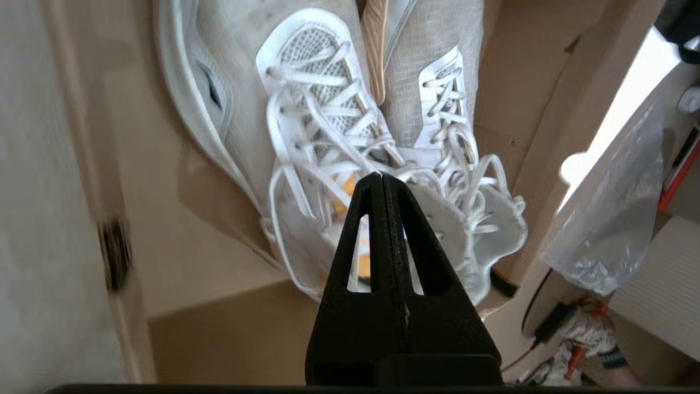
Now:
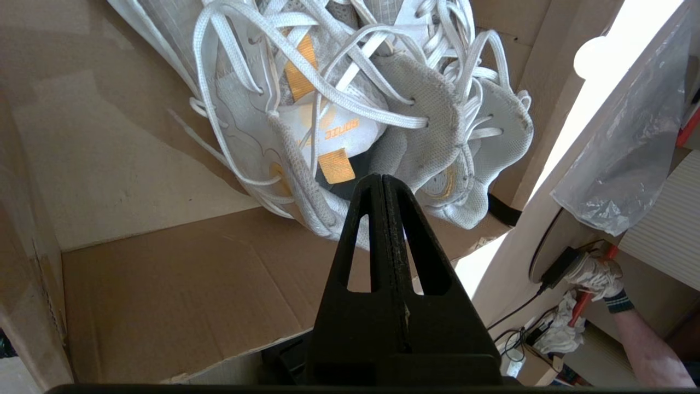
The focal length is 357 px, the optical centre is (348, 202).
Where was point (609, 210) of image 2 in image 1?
[597, 270]
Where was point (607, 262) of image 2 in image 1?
[600, 317]
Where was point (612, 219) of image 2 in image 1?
[600, 279]
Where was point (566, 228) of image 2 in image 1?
[556, 286]
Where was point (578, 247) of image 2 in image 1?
[569, 302]
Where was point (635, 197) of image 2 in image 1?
[622, 259]
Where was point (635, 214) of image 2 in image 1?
[621, 275]
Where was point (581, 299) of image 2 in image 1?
[576, 352]
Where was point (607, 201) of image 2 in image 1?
[595, 262]
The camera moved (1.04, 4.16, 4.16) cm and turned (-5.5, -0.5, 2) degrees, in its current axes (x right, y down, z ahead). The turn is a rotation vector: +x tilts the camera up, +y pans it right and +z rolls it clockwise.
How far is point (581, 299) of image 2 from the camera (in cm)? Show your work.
Same point in image 1: (576, 352)
Lens distortion: small
Corrected for the turn = (576, 352) rotated by (5.5, 0.5, -2) degrees = (577, 306)
Disparity in y = 306 - 299 = 7 px, too small to triangulate
Estimated depth ~ 142.7 cm
